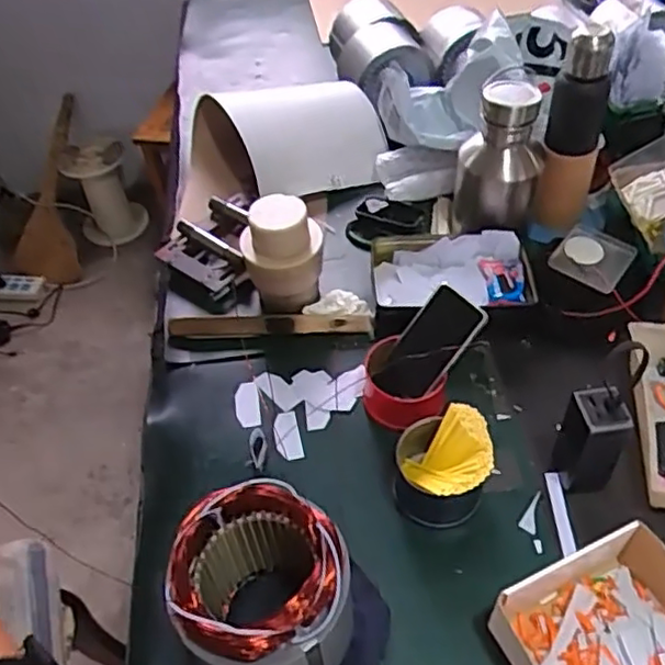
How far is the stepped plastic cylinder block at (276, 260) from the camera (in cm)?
93.0
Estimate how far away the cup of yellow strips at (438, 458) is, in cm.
76.3
